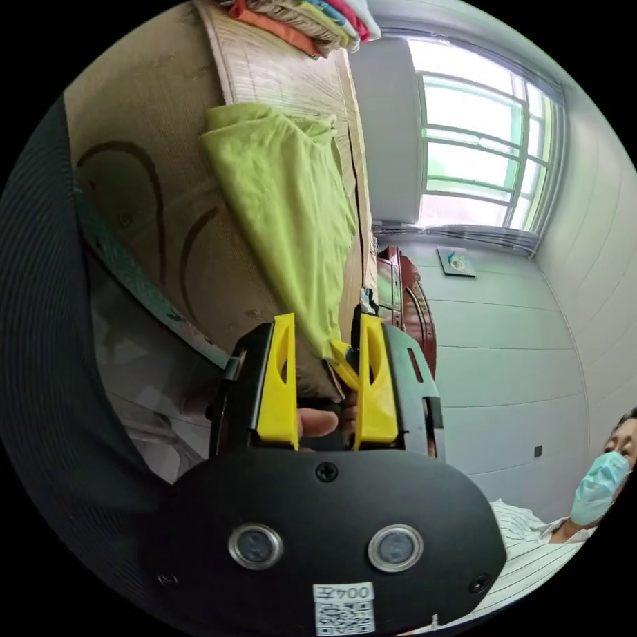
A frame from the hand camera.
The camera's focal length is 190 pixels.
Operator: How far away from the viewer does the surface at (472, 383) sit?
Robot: ~170cm
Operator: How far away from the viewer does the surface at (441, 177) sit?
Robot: ~211cm
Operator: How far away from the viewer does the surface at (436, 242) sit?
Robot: ~279cm
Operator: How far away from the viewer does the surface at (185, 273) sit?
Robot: ~24cm
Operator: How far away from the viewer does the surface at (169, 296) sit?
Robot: ~27cm
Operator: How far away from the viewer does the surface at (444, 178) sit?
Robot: ~211cm
